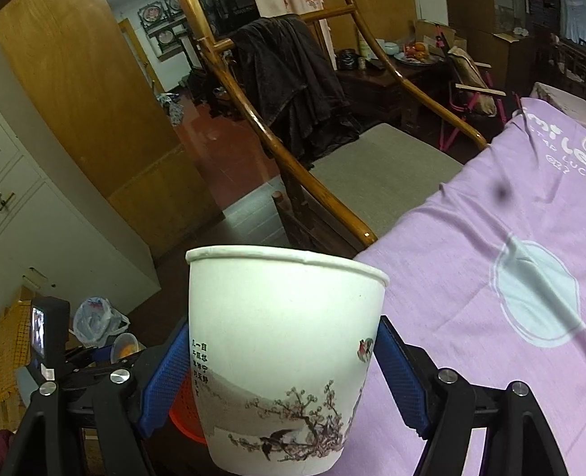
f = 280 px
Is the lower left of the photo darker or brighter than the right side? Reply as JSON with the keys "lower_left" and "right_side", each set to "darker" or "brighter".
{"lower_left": "darker", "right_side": "brighter"}
Is the camera more than 42 cm away from the surface at (469, 377)?
No.
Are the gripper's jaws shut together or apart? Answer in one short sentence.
The jaws are apart, one on each side of a white cup.
Pick the nearer of the printed paper cup at pixel (282, 365) and the surface at (395, 326). Answer in a sentence.
The printed paper cup at pixel (282, 365) and the surface at (395, 326) differ in depth, and the closer of them is the printed paper cup at pixel (282, 365).
Say the depth of the surface at (229, 210). Round it. Answer in a sentence.
In camera coordinates, the surface at (229, 210) has a depth of 175 cm.
Need to know if the surface at (73, 204) is further from the camera than the surface at (311, 341).
Yes.
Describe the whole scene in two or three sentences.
A white cup with a dark plant-like print sits between two black gripper jaws in the foreground. To the right is a pale lavender surface with round, pale green patterns. Behind it are a wooden chair with dark cloth over it, cabinet doors and a cluttered room.
